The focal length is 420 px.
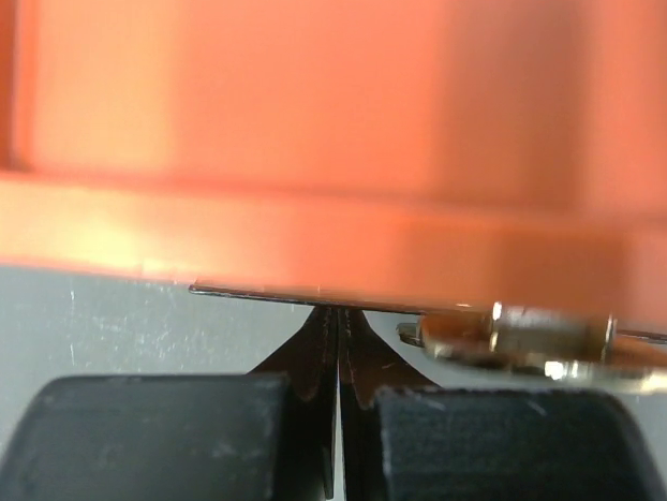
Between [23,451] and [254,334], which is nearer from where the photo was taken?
[23,451]

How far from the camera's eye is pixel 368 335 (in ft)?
0.34

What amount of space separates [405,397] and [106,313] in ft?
0.66

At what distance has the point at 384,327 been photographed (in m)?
0.18

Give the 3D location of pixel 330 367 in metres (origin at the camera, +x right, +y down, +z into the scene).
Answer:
(-0.001, 0.024, 0.087)

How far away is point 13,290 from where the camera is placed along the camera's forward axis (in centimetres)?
20.3

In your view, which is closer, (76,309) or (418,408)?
(418,408)

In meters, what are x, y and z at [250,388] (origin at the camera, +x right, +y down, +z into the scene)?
(-0.007, 0.011, 0.035)

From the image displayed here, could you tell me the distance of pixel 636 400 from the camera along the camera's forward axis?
16.9 centimetres

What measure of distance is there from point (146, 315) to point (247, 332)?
4.9 centimetres

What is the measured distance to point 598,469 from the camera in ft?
0.10

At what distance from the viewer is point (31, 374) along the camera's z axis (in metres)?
0.20

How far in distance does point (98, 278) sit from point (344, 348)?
0.504ft

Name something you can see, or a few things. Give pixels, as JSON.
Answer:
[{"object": "orange box", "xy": [310, 133]}]

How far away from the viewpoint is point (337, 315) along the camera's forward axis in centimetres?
12.1

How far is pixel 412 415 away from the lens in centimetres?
3.2

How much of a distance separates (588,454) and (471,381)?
15.6cm
